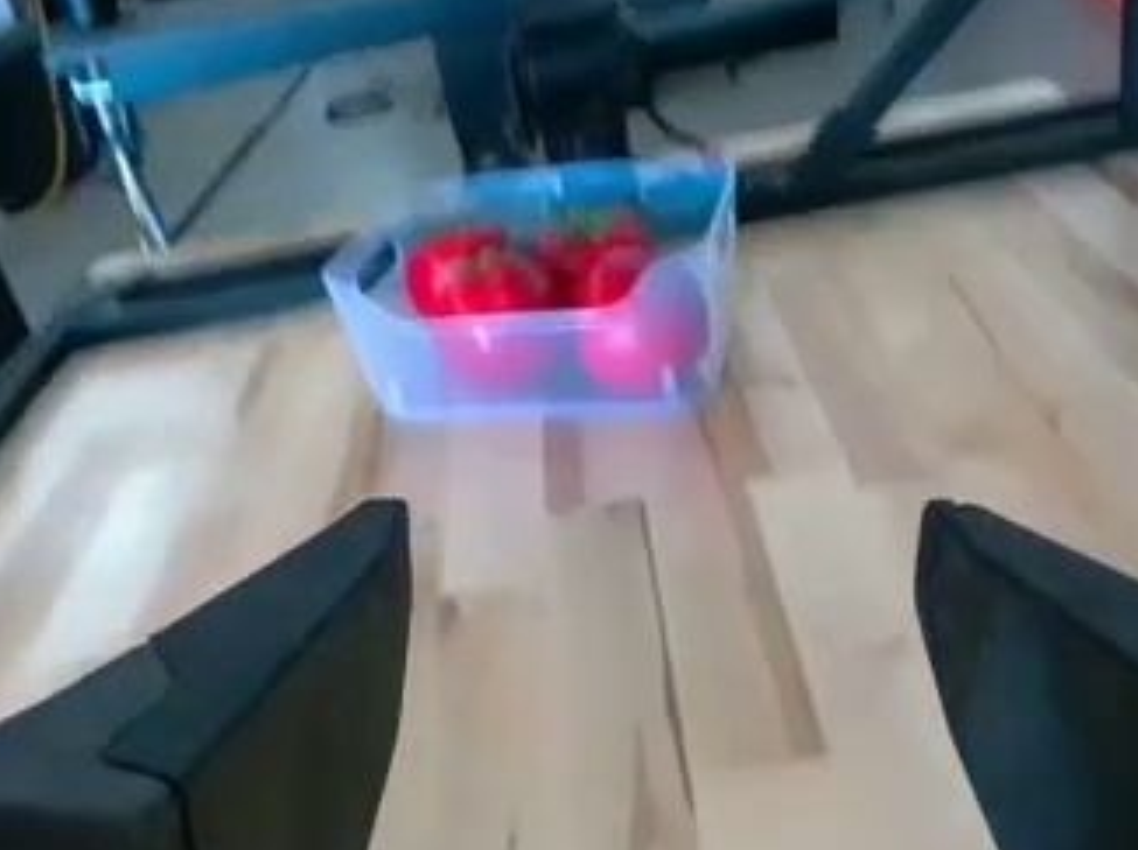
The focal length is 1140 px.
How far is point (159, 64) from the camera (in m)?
1.046
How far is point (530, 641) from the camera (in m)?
0.421
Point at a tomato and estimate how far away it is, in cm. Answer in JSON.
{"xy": [646, 334], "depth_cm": 52.7}
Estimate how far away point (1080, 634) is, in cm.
7.7
